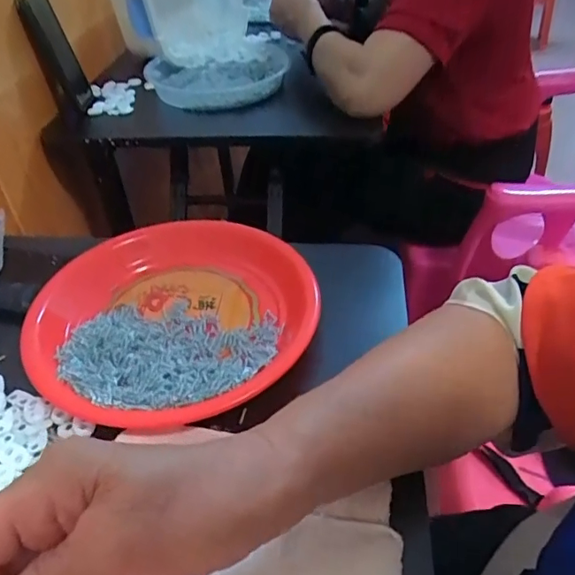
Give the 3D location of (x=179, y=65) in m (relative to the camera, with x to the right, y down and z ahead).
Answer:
(-0.189, -0.388, 0.885)

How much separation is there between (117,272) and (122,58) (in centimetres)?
67.5

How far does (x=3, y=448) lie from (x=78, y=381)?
0.200 feet

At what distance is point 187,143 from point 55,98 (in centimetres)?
21.7

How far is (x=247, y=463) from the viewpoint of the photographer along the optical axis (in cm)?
21.1

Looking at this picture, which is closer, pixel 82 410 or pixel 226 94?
pixel 82 410

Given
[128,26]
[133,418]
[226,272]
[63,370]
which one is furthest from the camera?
[128,26]

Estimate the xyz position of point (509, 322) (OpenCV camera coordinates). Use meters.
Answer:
(0.136, 0.021, 0.312)

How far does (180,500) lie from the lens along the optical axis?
0.619 ft

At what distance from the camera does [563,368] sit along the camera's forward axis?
11.00 inches

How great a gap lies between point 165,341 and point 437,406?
21.7 cm

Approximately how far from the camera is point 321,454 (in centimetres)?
22.6

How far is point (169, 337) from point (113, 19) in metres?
0.74

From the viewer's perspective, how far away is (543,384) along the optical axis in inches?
11.55

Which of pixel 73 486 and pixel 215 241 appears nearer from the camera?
pixel 73 486

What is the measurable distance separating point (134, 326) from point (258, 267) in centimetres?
12.1

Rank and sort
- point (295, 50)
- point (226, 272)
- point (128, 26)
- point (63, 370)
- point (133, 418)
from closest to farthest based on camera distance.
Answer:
1. point (133, 418)
2. point (63, 370)
3. point (226, 272)
4. point (295, 50)
5. point (128, 26)

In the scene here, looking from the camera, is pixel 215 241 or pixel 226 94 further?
pixel 226 94

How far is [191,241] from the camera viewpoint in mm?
489

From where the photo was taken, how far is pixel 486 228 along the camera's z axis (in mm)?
821

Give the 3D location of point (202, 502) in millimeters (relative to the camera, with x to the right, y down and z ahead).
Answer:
(-32, 81, 191)

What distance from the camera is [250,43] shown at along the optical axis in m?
0.91

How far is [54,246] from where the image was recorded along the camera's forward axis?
0.52 m
